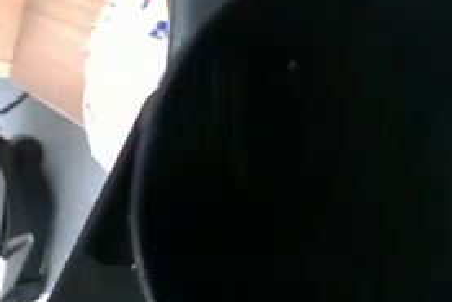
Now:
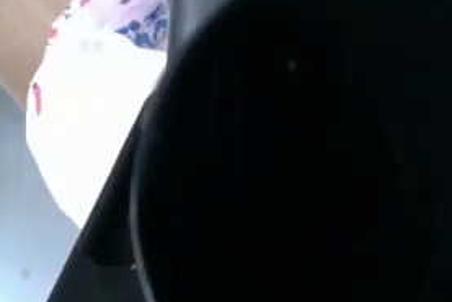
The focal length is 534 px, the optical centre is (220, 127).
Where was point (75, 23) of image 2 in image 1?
[104, 39]
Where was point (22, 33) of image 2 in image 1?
[69, 66]
